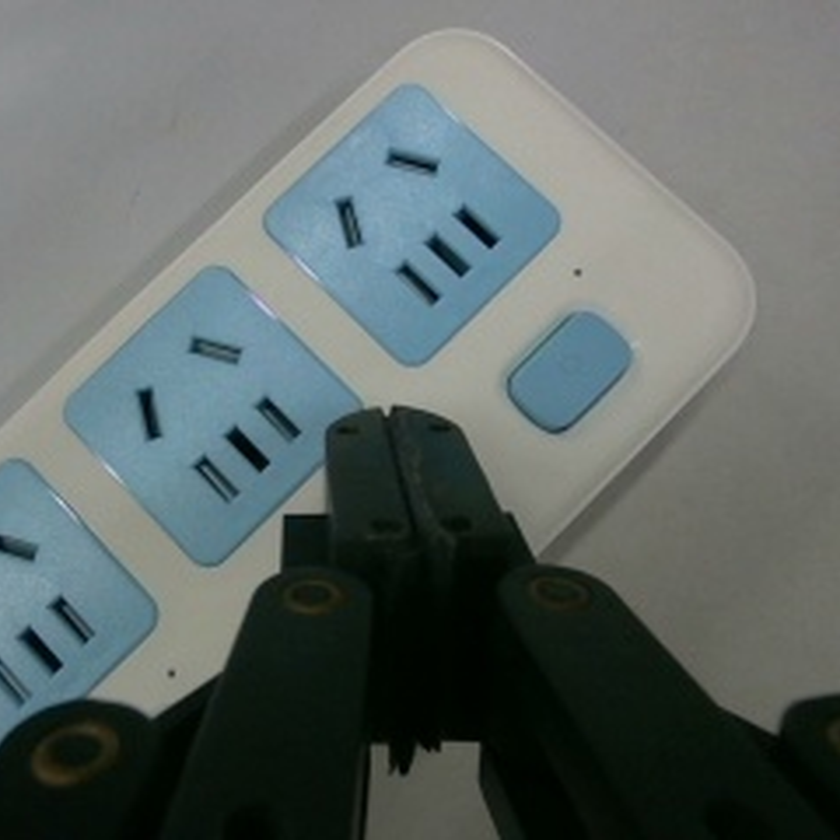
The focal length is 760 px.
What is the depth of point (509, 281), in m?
0.12
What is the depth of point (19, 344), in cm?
14.9
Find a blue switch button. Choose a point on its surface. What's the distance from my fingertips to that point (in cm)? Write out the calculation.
Where the fingertips would meet: pixel (390, 470), depth ≈ 11.4 cm
Blue switch button: pixel (575, 365), depth ≈ 11.2 cm
Forward = object depth − fingertip depth = 11.2 − 11.4 = -0.2 cm
Right of the fingertips ≈ 2.7 cm
Down from the fingertips ≈ -1.6 cm
Total distance = √(forward² + right² + down²) = √((-0.2)² + 2.7² + (-1.6)²) = 3.1 cm
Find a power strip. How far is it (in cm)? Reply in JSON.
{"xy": [456, 271], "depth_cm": 11.6}
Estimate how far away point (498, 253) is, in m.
0.12
